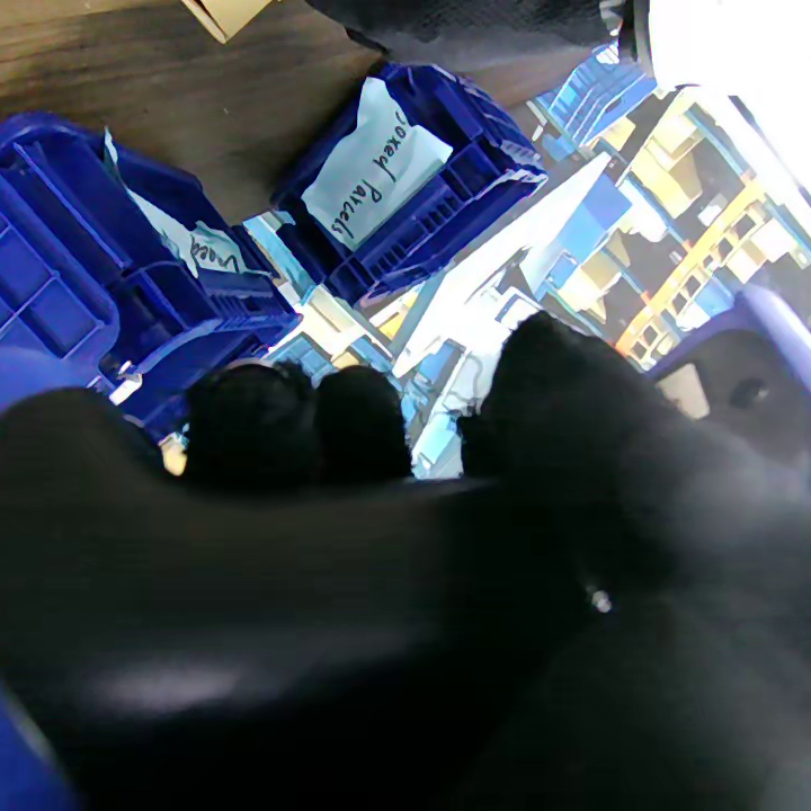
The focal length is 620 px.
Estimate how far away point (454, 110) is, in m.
0.520
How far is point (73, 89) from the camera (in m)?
0.322
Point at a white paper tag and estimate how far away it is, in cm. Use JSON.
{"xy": [390, 156], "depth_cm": 54.0}
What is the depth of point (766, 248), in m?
1.081
